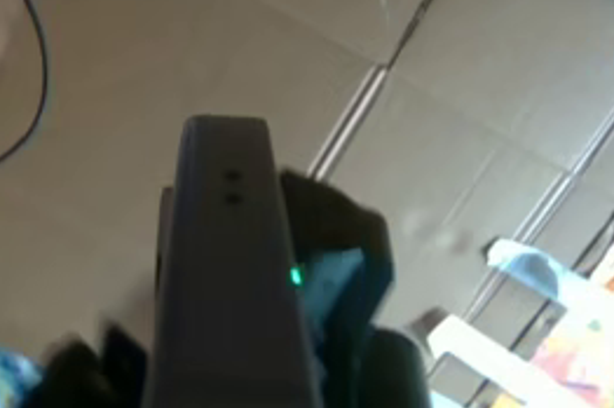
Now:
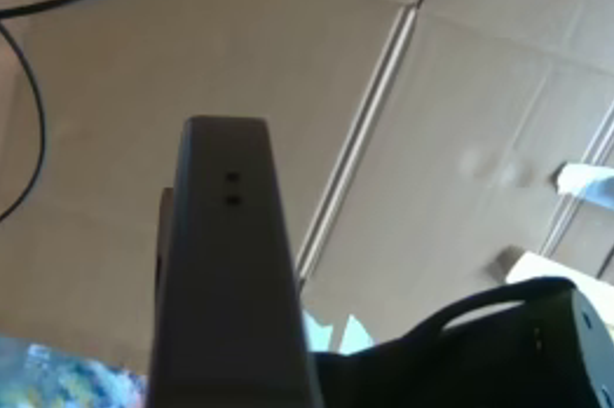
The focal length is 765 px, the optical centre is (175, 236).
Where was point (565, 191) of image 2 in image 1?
[494, 264]
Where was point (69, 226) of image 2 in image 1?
[22, 219]
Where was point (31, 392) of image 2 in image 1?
out of view
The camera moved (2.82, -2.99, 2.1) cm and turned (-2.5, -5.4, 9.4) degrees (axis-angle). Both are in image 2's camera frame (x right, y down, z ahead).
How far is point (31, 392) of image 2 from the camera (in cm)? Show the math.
In image 1: out of view, so can't triangulate
Estimated depth ~ 114.8 cm
